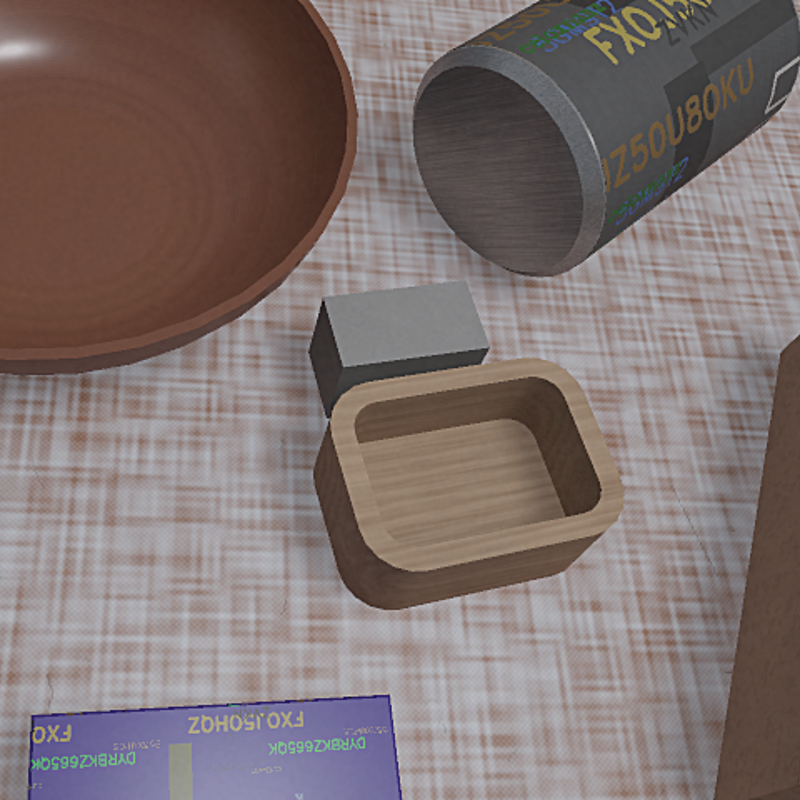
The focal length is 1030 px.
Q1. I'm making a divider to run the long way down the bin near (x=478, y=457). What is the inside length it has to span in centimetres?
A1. 6.0 cm.

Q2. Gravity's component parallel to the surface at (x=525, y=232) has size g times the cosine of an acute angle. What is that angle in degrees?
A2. 0°.

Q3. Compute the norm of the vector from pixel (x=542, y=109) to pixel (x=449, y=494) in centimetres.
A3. 10.8 cm.

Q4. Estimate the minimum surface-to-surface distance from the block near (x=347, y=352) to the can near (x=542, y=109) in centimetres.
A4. 2.9 cm.

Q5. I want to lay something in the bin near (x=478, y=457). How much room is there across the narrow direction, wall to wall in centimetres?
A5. 4.1 cm.

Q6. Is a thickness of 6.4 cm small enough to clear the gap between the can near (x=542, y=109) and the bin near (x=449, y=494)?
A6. No.

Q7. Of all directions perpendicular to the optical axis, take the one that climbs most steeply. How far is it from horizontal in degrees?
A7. 32°.

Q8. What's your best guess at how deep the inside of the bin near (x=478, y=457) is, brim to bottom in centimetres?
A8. 2.5 cm.

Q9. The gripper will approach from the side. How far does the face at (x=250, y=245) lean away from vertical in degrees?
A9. 51°.

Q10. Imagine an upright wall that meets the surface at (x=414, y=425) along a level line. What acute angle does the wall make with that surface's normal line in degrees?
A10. 89°.

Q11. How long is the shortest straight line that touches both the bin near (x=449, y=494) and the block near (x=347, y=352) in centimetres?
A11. 0.6 cm.

